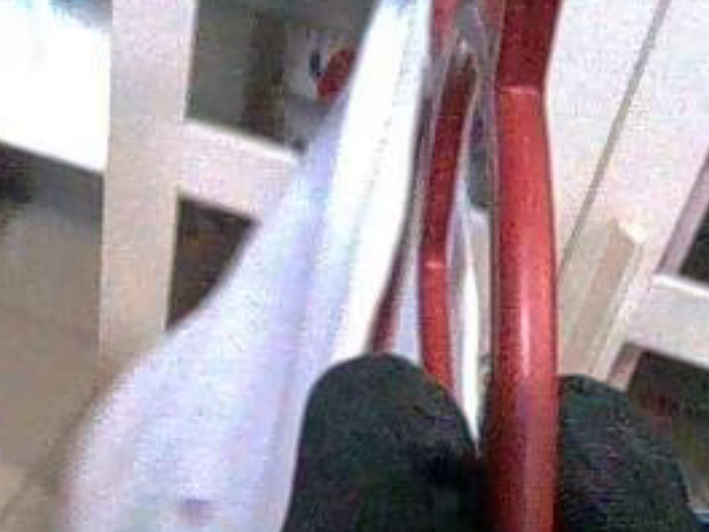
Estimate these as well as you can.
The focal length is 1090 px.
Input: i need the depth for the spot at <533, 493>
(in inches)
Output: 2.8 in
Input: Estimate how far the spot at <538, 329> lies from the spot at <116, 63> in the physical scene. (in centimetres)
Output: 75.9 cm
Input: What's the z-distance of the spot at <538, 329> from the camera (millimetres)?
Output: 75 mm
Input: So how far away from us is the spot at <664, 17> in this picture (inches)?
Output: 26.4 in
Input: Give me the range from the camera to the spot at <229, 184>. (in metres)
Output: 0.821 m
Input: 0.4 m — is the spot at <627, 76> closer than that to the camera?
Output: No
